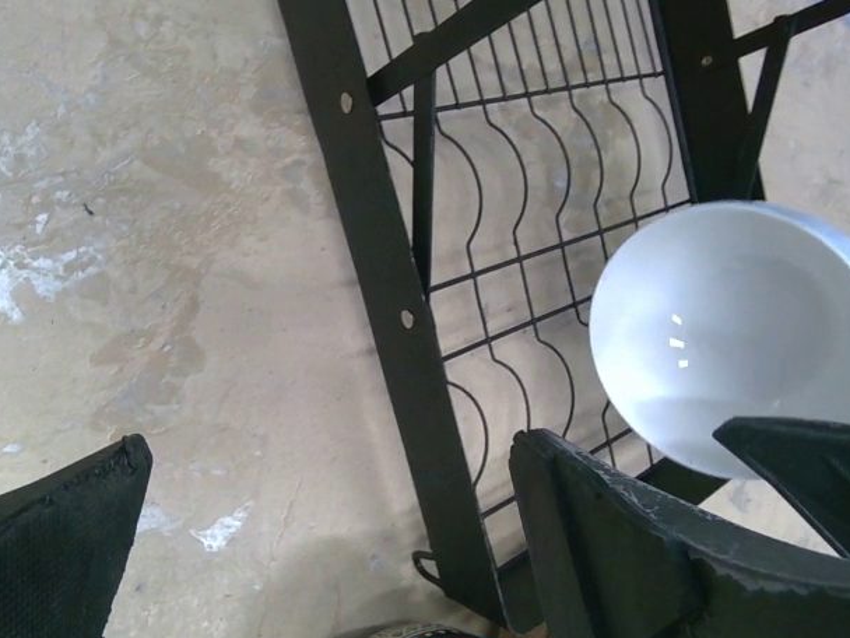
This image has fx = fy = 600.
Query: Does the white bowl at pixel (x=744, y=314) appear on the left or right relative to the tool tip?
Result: right
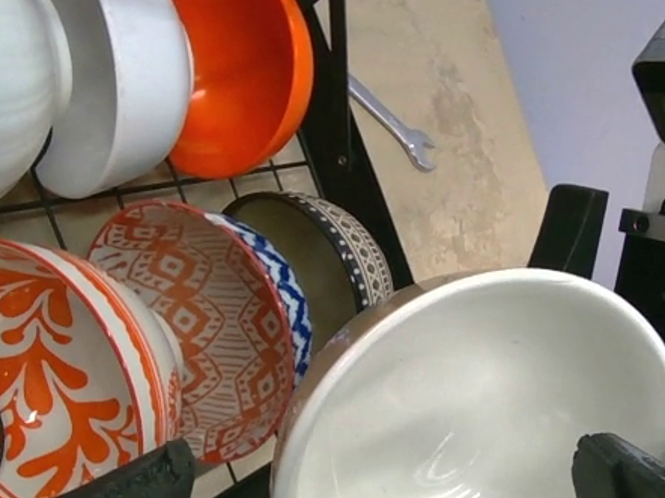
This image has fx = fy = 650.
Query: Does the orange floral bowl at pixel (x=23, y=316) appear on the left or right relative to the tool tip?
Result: left
